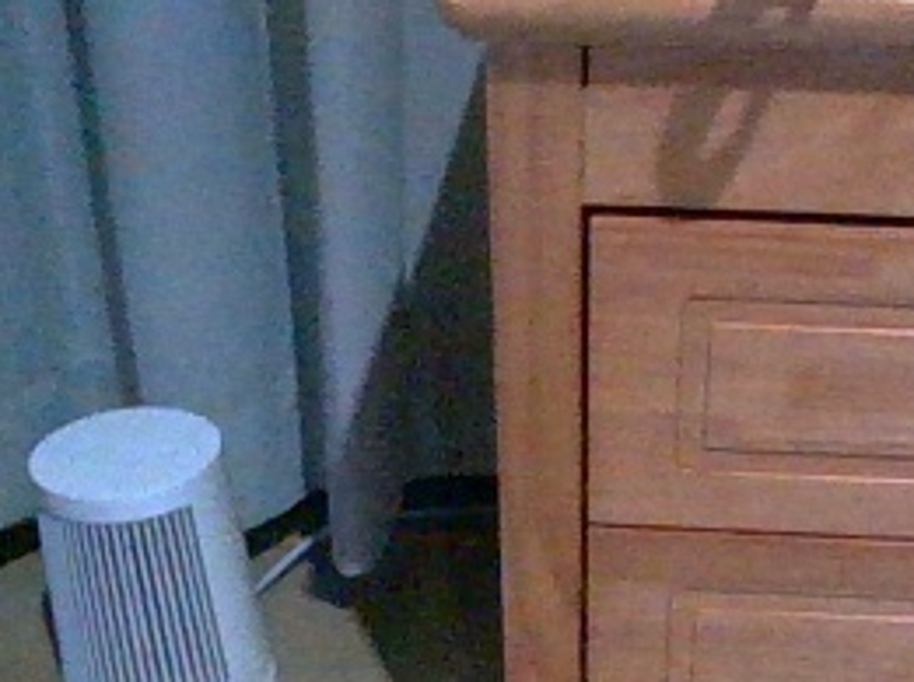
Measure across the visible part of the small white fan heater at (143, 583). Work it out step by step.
True size: about 12.0 cm
Endpoints: (53, 605), (247, 558)
Apparent size = sqrt((247 - 53)^2 + (605 - 558)^2) = 200 px
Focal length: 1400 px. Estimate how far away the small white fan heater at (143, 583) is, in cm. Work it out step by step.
Distance = focal length * true size / apparent size = 1400 * 12.0 / 200 = 84.0 cm
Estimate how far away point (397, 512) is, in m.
1.02
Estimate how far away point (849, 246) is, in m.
0.57
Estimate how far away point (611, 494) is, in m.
0.64
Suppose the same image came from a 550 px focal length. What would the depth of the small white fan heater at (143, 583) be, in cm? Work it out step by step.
Distance = focal length * true size / apparent size = 550 * 12.0 / 200 = 33.0 cm
